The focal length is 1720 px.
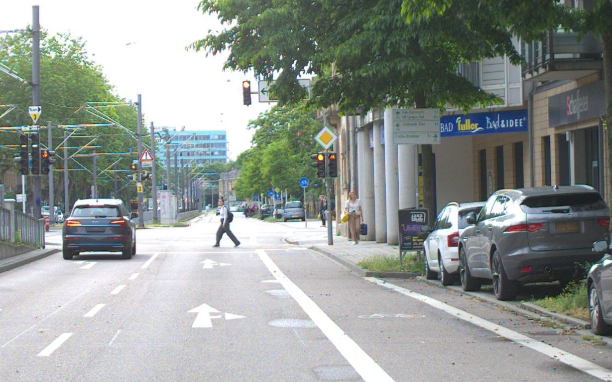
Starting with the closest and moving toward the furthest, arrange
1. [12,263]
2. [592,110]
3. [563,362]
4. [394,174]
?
[563,362] < [12,263] < [592,110] < [394,174]

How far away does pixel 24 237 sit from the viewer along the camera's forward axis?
44.5 metres

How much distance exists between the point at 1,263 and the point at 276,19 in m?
8.03

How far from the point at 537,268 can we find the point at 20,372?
11283mm

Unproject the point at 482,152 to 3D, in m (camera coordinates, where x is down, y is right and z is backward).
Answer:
(-1.32, 6.09, -59.74)

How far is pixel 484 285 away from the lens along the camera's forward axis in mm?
28457

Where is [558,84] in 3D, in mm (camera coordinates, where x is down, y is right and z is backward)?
(-2886, 6876, -47207)

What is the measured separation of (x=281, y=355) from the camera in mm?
17145

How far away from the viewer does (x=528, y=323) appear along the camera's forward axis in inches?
840

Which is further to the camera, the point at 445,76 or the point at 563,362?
the point at 445,76

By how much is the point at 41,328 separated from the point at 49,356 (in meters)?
3.77

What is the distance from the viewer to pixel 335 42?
1376 inches

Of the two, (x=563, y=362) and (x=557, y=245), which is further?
(x=557, y=245)

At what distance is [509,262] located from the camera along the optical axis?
26.2m

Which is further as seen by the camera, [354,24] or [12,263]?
[12,263]

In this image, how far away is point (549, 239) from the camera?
983 inches

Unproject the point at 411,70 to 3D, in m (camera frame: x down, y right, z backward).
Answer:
(-2.55, 2.27, -37.01)

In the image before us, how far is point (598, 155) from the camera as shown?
143 ft

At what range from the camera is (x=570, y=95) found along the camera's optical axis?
149 feet

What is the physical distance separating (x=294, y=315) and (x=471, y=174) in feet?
121

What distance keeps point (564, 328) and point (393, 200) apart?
35368 millimetres

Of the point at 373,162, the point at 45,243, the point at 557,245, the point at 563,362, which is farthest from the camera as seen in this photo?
the point at 373,162

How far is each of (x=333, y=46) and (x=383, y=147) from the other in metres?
24.7
